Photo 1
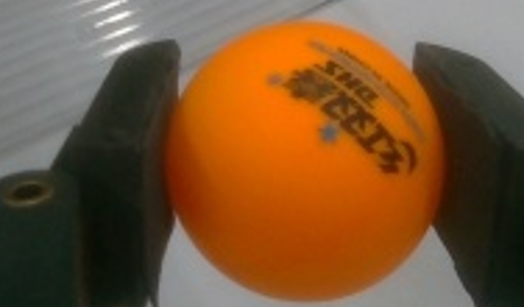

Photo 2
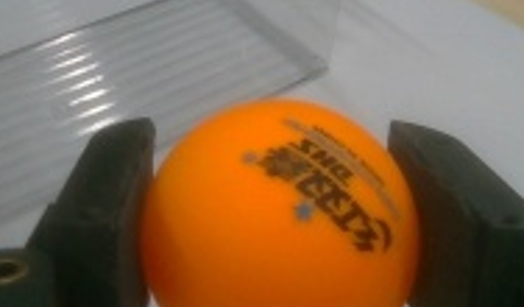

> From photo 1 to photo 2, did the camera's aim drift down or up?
Up.
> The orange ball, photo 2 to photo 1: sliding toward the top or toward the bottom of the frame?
Toward the top.
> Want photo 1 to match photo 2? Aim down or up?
Up.
